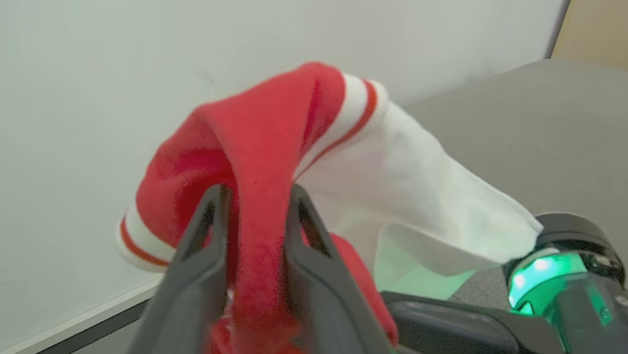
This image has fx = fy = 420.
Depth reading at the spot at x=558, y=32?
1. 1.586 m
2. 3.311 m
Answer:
1.
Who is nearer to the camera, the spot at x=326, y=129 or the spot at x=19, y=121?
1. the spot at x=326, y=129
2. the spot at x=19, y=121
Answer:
1.
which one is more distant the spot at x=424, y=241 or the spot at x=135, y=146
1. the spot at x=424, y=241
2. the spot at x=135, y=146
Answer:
2.
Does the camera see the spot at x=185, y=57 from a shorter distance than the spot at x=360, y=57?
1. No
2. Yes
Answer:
2.
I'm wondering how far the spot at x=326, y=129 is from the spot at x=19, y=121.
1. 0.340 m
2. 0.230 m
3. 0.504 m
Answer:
3.
